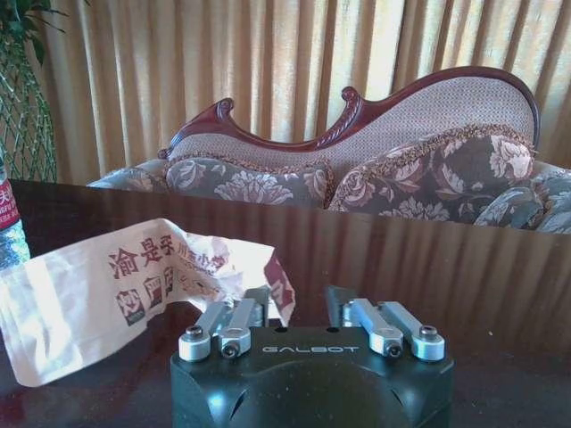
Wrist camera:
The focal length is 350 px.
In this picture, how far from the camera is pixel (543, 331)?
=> 25.9 cm
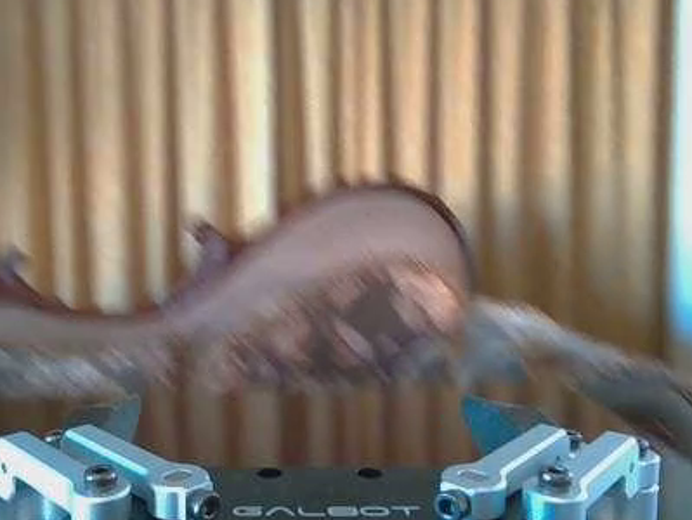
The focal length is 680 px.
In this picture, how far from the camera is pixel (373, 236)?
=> 198.3 cm
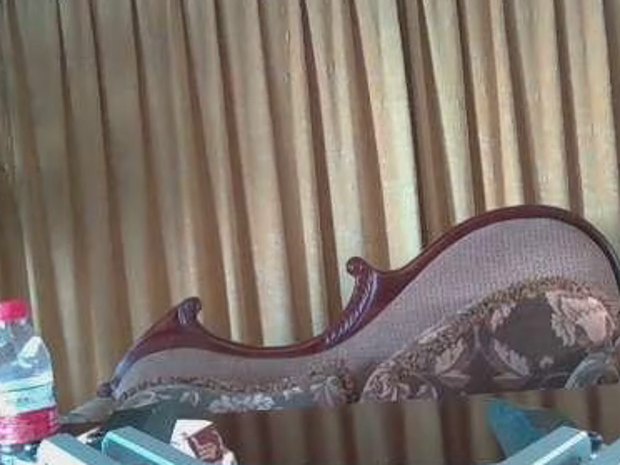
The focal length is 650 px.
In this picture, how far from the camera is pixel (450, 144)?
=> 261.6 cm
